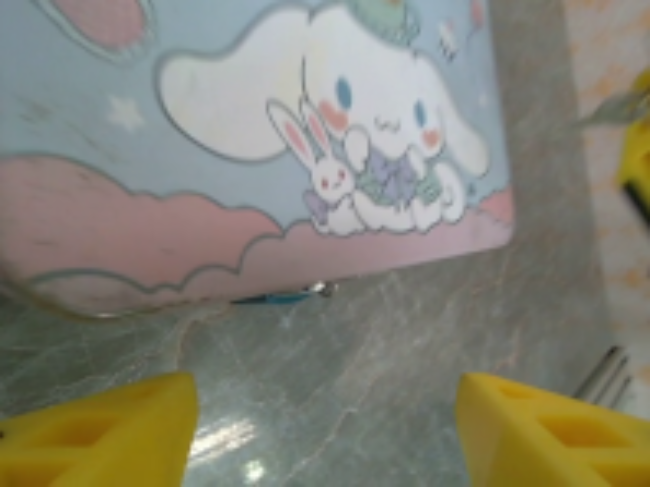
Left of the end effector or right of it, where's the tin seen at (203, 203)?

left

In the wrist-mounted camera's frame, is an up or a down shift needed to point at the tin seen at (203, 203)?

up

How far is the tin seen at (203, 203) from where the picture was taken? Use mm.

71

